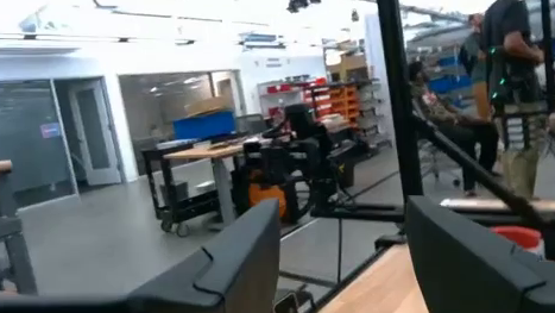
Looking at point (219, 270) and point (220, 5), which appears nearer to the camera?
point (219, 270)

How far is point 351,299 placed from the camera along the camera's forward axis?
0.542 m

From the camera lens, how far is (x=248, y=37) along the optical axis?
534.5 centimetres

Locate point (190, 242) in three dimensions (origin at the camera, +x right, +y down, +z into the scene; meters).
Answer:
(-0.704, 0.701, 3.232)

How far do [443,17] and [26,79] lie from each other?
5.491 meters

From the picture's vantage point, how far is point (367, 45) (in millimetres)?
5290

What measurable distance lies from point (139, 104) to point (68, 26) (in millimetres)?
1296

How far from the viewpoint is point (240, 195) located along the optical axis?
3470 millimetres

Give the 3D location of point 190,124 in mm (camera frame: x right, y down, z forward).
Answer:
(-776, -293, 3545)

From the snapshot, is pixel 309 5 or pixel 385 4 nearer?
pixel 385 4

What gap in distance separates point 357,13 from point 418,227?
569.0 centimetres

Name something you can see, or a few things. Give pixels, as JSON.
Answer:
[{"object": "person", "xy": [511, 51]}]

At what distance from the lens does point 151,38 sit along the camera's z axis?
529.7 cm

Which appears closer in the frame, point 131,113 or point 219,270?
point 219,270

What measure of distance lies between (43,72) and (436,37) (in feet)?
17.090

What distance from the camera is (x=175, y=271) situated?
0.215 ft

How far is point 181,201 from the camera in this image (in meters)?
3.766

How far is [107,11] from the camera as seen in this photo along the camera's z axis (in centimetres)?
520.7
